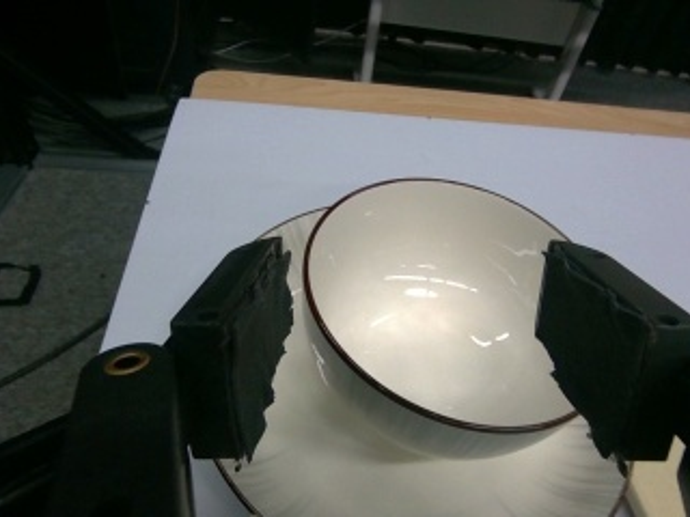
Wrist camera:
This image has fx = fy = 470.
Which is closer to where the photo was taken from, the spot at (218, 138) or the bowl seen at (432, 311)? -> Closer: the bowl seen at (432, 311)
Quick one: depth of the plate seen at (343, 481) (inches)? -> It's roughly 6.8 inches from the lens.
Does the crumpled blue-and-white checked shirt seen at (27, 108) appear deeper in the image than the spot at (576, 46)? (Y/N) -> I can't find the crumpled blue-and-white checked shirt in this picture.
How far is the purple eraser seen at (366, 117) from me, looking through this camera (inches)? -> I can't answer that: there isn't a purple eraser in the photo.
